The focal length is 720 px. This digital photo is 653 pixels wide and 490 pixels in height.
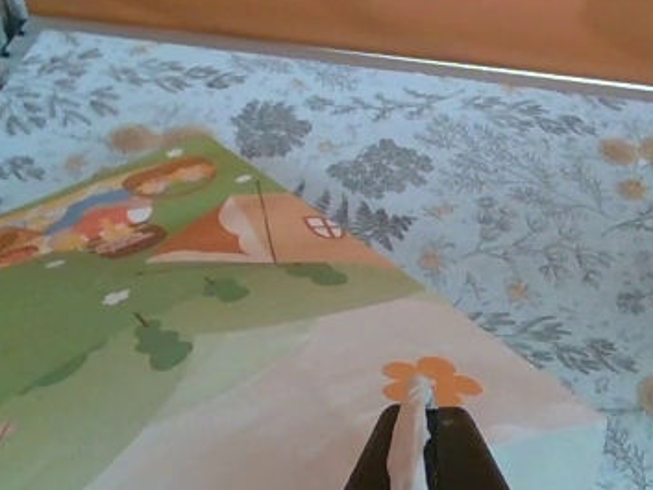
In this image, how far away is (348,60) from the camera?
1.928ft

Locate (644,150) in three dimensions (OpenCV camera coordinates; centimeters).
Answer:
(24.3, -7.2, 52.5)

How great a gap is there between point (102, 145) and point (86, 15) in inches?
6.97

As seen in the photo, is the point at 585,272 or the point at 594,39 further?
the point at 594,39

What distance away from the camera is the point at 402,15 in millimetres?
588

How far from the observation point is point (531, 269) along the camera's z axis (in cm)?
45.7

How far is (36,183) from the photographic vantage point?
1.624 ft

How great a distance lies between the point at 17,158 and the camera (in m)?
0.51

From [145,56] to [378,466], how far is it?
1.815 feet

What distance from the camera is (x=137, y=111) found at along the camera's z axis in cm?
54.1

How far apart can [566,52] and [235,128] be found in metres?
0.29

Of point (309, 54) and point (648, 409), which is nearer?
point (648, 409)

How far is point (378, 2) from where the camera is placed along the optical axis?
1.910 feet

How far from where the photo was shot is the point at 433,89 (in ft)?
1.85

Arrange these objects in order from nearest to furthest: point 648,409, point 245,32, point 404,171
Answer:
point 648,409 → point 404,171 → point 245,32

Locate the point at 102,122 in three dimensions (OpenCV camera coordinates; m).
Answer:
(-0.159, -0.088, 0.533)

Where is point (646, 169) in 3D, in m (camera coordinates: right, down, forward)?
(0.238, -0.056, 0.513)

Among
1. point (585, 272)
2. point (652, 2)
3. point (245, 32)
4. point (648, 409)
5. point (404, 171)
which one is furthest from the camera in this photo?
point (245, 32)

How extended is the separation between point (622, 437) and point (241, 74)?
0.38 meters

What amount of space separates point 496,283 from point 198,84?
0.28 metres

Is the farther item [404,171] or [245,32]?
[245,32]

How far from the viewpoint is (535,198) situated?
0.49 metres

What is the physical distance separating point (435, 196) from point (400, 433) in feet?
1.38
